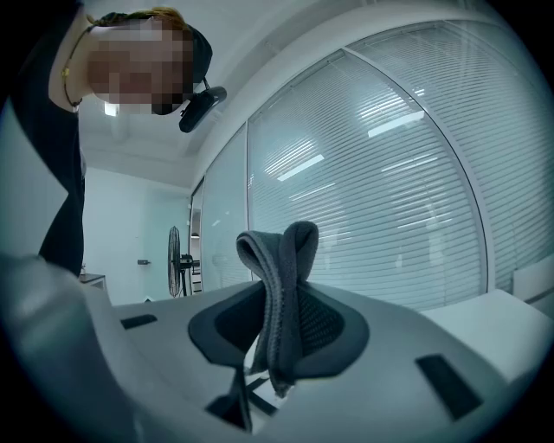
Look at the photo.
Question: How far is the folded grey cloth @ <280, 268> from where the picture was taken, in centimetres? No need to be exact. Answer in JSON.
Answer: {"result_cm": 10}

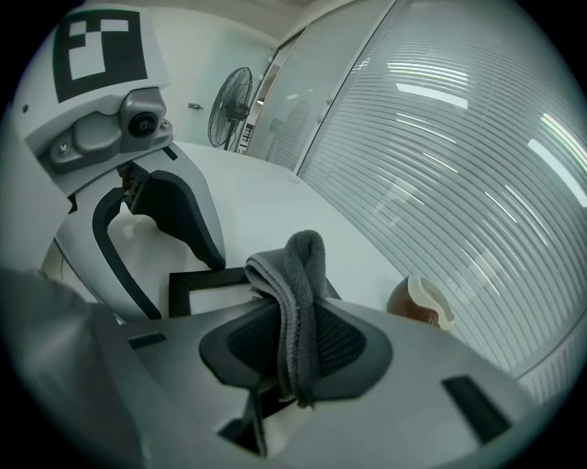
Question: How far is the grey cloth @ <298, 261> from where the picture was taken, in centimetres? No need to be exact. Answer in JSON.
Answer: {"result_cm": 11}

